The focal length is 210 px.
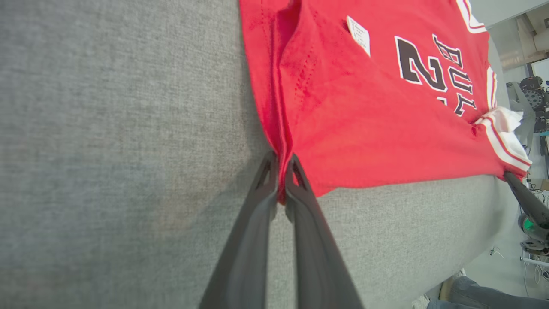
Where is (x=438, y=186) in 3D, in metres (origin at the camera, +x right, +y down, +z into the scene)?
(0.167, 0.040, 0.208)

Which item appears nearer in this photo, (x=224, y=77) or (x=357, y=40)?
(x=224, y=77)

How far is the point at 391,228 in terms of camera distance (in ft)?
0.550

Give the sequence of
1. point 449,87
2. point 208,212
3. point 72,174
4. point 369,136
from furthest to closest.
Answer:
point 449,87
point 369,136
point 208,212
point 72,174

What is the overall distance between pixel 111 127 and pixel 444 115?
0.268 metres

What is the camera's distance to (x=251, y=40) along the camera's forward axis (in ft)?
0.356

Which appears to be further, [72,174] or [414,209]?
[414,209]

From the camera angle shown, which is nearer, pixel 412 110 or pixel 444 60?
pixel 412 110

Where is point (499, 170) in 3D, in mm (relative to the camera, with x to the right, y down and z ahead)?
(312, 31, 272)

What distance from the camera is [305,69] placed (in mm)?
122

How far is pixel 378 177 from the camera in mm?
156

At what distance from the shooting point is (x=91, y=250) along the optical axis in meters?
0.077

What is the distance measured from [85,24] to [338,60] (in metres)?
0.130

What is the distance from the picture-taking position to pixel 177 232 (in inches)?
3.63

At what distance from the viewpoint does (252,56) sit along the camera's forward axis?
0.355ft

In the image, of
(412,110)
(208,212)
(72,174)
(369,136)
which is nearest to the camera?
(72,174)

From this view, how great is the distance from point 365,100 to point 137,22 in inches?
5.49

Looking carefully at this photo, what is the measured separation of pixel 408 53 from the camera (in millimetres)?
191

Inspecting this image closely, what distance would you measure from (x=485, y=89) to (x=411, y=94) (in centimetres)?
21.6

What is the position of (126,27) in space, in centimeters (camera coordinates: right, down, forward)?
(-6.1, -5.0, 8.4)

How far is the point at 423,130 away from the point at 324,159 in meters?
0.115

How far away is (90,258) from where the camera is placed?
0.253 feet

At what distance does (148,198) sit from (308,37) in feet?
0.377
